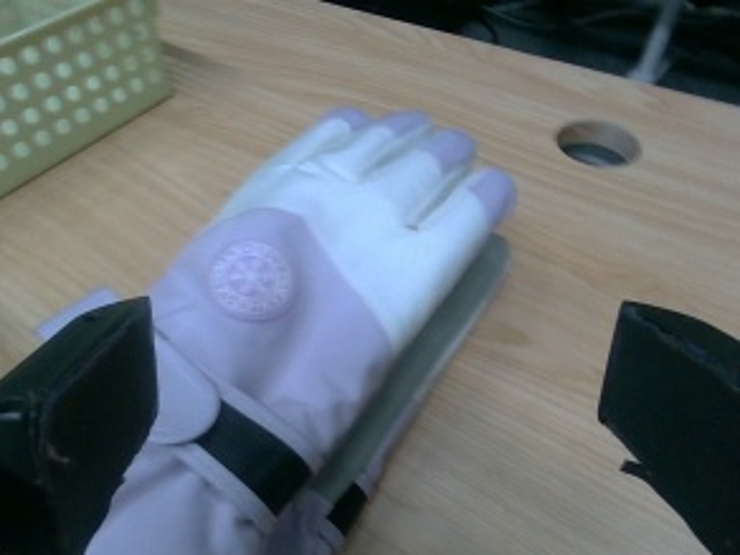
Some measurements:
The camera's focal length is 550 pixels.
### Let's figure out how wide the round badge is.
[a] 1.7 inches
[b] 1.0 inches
b

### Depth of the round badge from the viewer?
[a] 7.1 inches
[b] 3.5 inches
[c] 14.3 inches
a

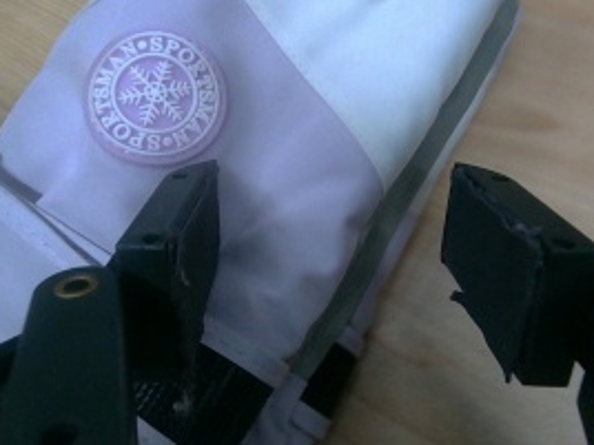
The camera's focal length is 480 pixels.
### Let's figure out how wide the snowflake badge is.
1.0 inches.

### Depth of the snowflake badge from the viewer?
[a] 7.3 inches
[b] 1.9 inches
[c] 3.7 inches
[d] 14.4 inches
c

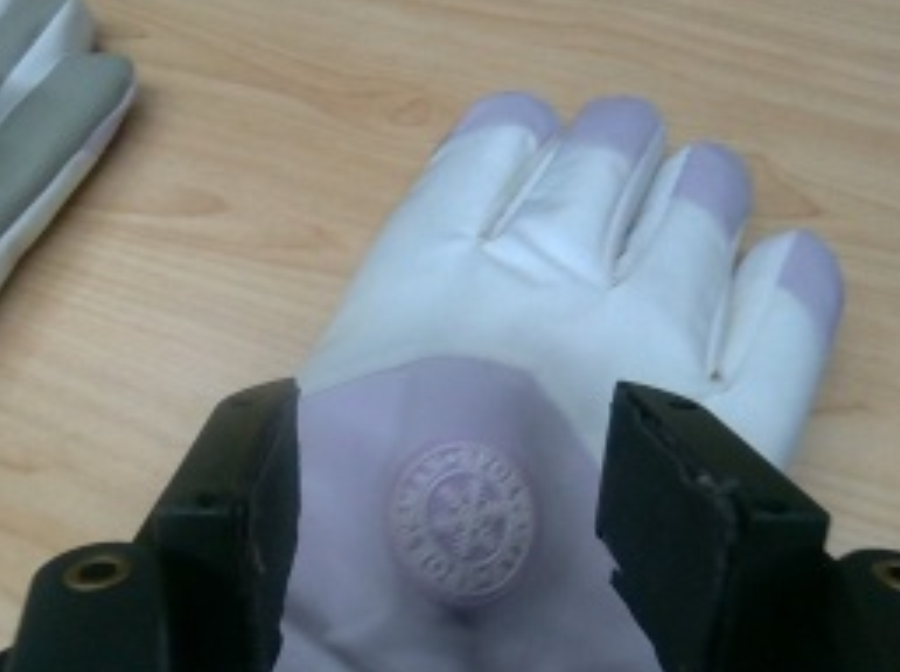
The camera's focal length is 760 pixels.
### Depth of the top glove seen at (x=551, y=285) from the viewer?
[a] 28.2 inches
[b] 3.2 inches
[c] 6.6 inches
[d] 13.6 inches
c

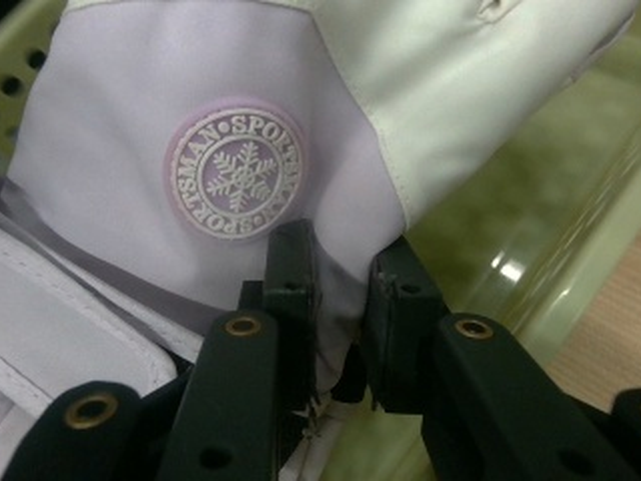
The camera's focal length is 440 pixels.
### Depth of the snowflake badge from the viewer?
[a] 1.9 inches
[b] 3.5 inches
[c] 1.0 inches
b

